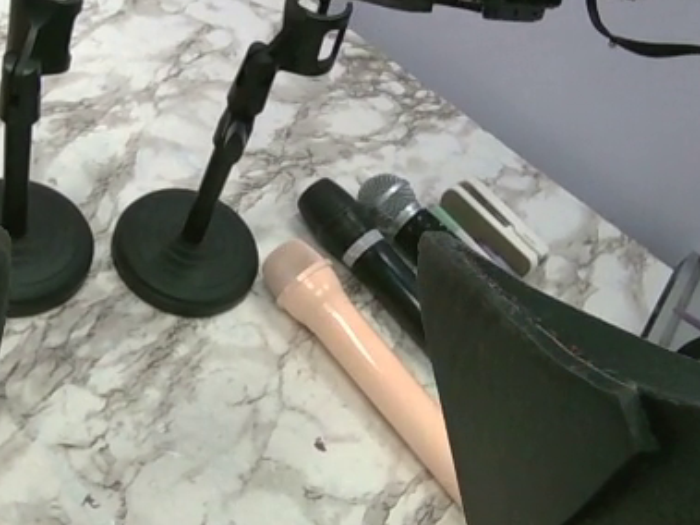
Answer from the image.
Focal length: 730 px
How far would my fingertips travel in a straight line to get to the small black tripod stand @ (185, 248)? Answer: about 38.6 cm
